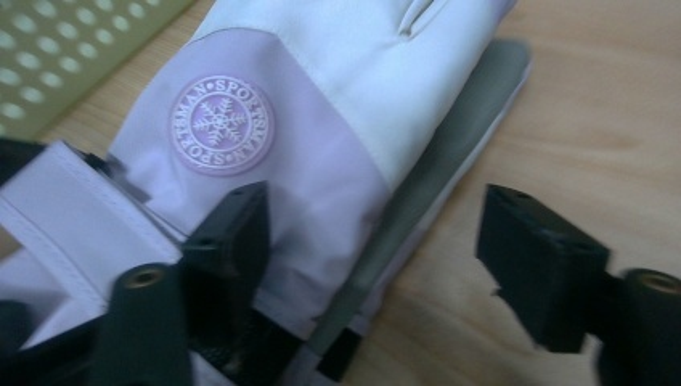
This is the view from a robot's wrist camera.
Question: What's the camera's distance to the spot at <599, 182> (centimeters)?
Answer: Approximately 13.4 centimeters.

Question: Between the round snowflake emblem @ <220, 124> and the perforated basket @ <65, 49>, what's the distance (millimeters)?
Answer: Around 213 millimeters, point to point.

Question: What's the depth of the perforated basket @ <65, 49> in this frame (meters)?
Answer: The camera is 0.224 meters from the perforated basket @ <65, 49>.

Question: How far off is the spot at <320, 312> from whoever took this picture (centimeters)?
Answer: Roughly 9.2 centimeters from the viewpoint.

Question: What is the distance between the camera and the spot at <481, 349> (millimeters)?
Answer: The spot at <481, 349> sits about 115 millimeters away.

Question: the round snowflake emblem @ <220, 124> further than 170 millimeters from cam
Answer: Nope.

